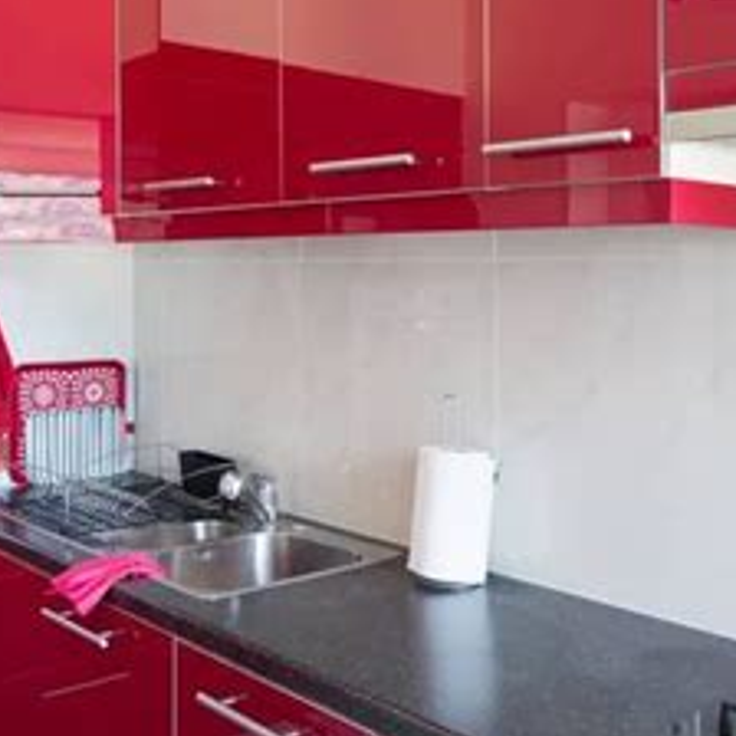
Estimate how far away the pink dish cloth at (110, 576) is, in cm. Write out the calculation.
Endpoints: (60, 601), (152, 555)
Actual span ≈ 17.8 cm
Span in the image = √((152 − 60)² + (601 − 555)²) = 103 px
Focal length ≈ 1140 px
Distance = focal length × actual span / span in the image = 1140 × 17.8 / 103 = 197.0 cm
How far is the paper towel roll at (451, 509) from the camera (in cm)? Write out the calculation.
Endpoints: (458, 449), (446, 589)
Actual span ≈ 24.1 cm
Span in the image = √((458 − 446)² + (589 − 449)²) = 141 px
Distance = focal length × actual span / span in the image = 1140 × 24.1 / 141 = 194.9 cm
